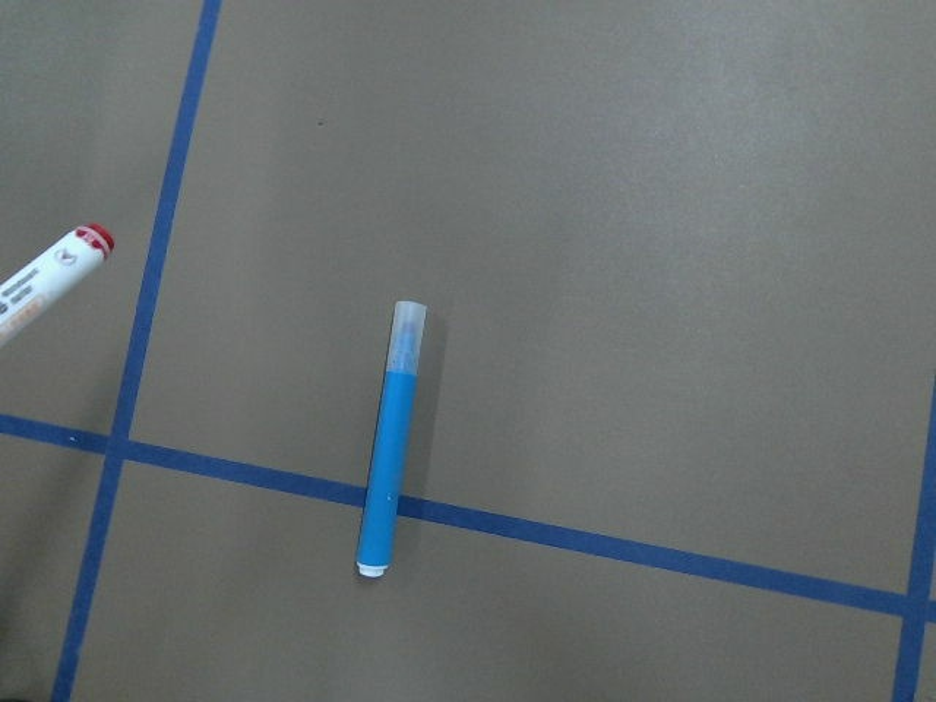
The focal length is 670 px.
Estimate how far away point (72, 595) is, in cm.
34.2
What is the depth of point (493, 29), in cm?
35.6
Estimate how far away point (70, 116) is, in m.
0.372
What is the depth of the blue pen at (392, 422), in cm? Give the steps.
Physical size ≈ 13.3 cm
Edge pixels: (371, 577), (410, 302)
Size in the image = √((410 - 371)² + (577 - 302)²) = 278 px
Distance from the camera = focal length · physical size / size in the image = 670 · 13.3 / 278 = 32.1 cm
